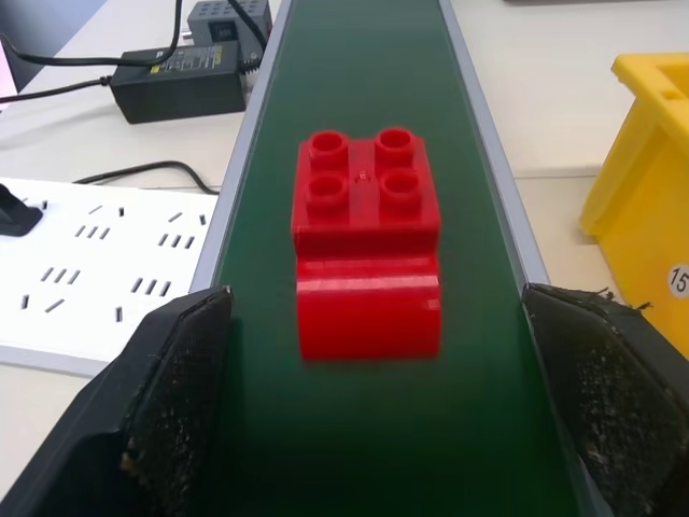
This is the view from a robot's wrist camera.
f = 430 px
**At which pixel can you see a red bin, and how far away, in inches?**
There isn't a red bin in this view.

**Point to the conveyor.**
(355, 98)

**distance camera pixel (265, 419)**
3.6 inches

